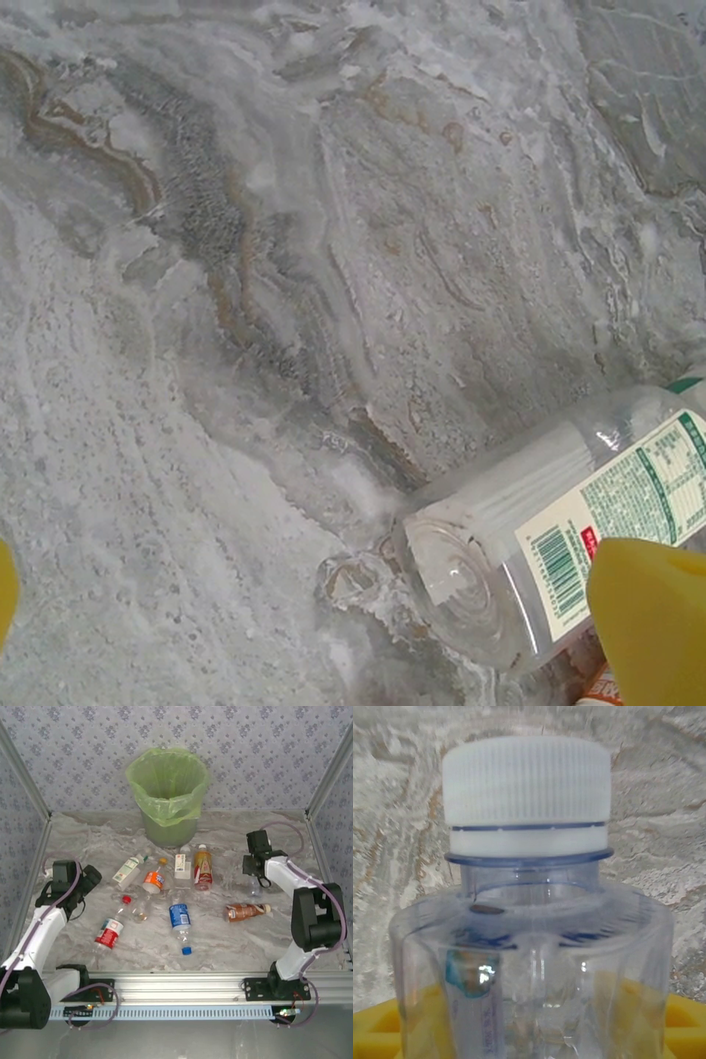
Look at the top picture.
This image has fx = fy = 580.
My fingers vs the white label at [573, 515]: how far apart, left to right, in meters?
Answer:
0.091 meters right
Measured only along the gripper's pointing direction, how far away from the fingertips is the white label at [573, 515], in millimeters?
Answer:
80 millimeters
